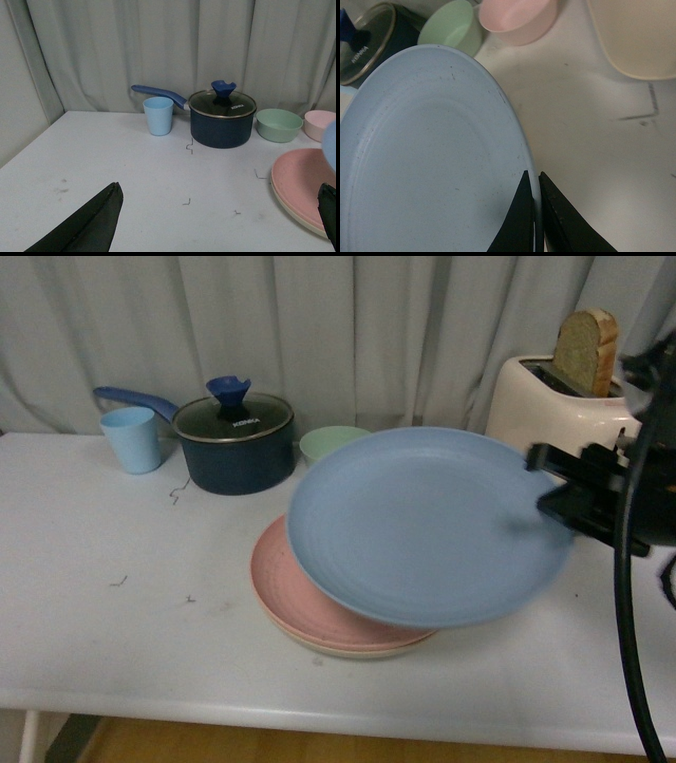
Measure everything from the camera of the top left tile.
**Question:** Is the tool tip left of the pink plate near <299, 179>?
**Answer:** yes

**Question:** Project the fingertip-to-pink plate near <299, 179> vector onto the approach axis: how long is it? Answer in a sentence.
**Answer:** The approach-axis offset between the TCP and the pink plate near <299, 179> is 11.5 inches.

